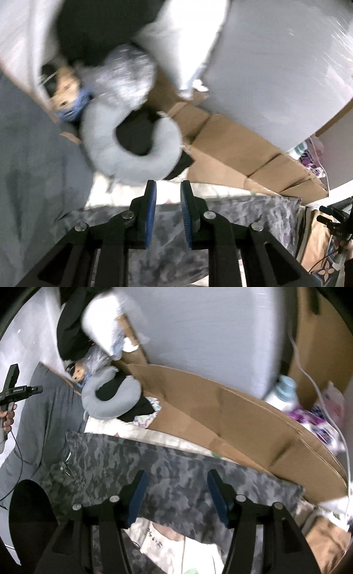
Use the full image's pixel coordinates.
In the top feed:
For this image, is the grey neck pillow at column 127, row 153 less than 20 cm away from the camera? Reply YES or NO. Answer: NO
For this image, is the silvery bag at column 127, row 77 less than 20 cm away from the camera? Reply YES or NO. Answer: NO
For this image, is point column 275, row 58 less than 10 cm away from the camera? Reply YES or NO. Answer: NO
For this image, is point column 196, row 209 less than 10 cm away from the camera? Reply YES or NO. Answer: YES
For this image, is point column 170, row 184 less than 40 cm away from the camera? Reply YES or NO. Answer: NO
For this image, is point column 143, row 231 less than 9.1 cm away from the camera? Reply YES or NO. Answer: YES
